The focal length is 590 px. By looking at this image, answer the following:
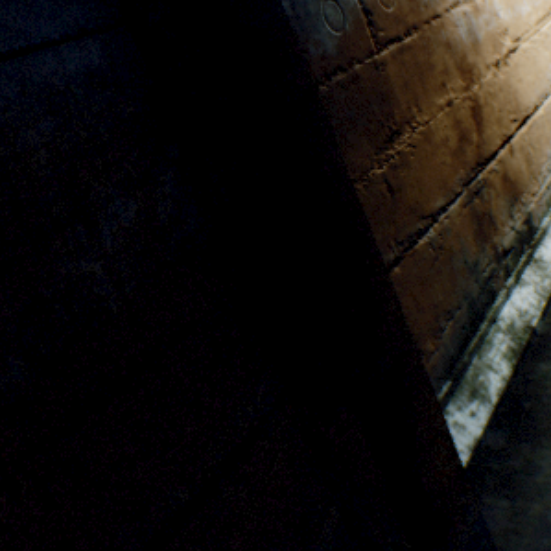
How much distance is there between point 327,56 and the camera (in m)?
1.77

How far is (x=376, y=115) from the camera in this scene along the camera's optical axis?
1952 millimetres

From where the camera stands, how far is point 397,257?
1982 millimetres

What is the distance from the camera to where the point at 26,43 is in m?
1.04

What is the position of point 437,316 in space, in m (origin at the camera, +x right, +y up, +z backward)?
(0.54, -0.11, -2.14)

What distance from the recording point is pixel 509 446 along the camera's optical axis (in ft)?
6.74

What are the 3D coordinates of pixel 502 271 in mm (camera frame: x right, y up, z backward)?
(907, 50, -2558)

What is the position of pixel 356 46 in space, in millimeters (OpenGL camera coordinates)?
(268, 769, -1890)

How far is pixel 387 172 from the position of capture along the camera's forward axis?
77.9 inches

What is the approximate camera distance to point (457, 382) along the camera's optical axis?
2.17m

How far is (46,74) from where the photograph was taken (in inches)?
42.3

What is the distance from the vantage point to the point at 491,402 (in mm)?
2183
